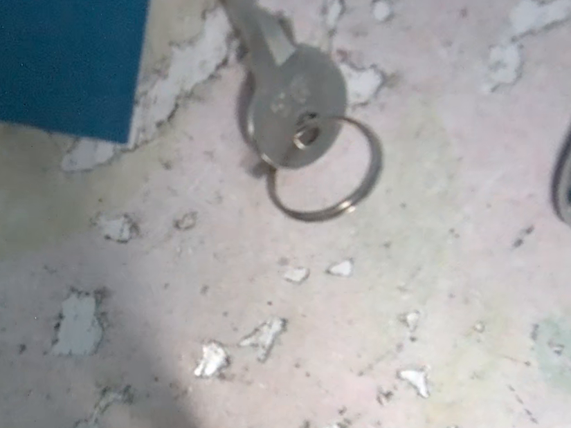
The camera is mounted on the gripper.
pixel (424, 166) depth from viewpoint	0.106 m.
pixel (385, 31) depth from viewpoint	0.095 m.
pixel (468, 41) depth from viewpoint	0.104 m.
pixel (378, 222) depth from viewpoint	0.103 m.
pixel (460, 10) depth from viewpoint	0.101 m.
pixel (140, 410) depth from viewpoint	0.086 m.
